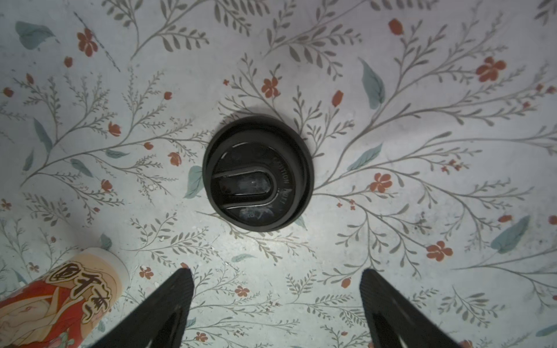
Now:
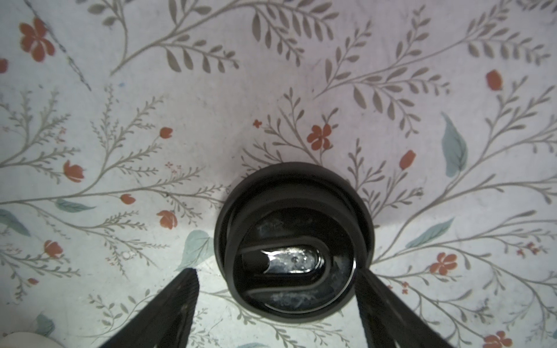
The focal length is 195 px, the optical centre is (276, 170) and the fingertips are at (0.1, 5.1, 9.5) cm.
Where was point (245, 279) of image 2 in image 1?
[223, 198]
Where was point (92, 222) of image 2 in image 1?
[128, 164]
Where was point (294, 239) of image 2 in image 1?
[249, 167]
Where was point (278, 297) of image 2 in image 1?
[245, 210]
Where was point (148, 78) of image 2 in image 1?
[153, 58]
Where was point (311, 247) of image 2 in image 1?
[264, 173]
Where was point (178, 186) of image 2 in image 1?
[179, 134]
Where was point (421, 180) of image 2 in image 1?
[351, 113]
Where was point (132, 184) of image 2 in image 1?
[150, 135]
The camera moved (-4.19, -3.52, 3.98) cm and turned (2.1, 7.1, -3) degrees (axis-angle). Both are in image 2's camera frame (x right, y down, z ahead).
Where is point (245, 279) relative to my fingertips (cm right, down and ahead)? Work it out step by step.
In image 1: (223, 198)
Lens distortion: small
Corrected for the turn = (223, 198) rotated by (-2.1, -7.1, 3) degrees = (194, 203)
Disparity in y = 203 − 279 = -76 px
Pixels from centre = 203 − 170 = 33 px
Depth = (focal length × move down − pixels from centre × move ahead) / disparity = (195 × (-3.52) − 33 × 3.98) / (-76) = (-686.4 − 131.34) / (-76) = -817.74 / (-76) = 10.8 cm
Right of the camera ≈ -1.7 cm
Down from the camera ≈ 5.7 cm
From the fingertips = (right, down, depth) − fingertips = (-1.7, 5.7, 10.8) − (0.1, 5.1, 9.5) = (-1.8, 0.6, 1.3) cm
Is that point where the fingertips would close? maybe
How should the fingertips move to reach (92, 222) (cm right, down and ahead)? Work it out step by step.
In image 1: (128, 164)
Lens distortion: small
Corrected for the turn = (128, 164) rotated by (-2.1, -7.1, 3) degrees = (86, 162)
Disparity in y = 162 − 222 = -60 px
Pixels from centre = 162 − 170 = -8 px
Depth = (focal length × move down − pixels from centre × move ahead) / disparity = (195 × (-3.52) − (-8) × 3.98) / (-60) = (-686.4 − (-31.84)) / (-60) = -654.56 / (-60) = 10.9 cm
Right of the camera = (x − centre x) × depth / focal length = (92 − 276) × 10.9 / 195 = -10.3 cm
Down from the camera = (y − centre y) × depth / focal length = (222 − 170) × 10.9 / 195 = 2.9 cm
From the fingertips = (right, down, depth) − fingertips = (-10.3, 2.9, 10.9) − (0.1, 5.1, 9.5) = (-10.4, -2.2, 1.4) cm
Is that point where the fingertips would close? no
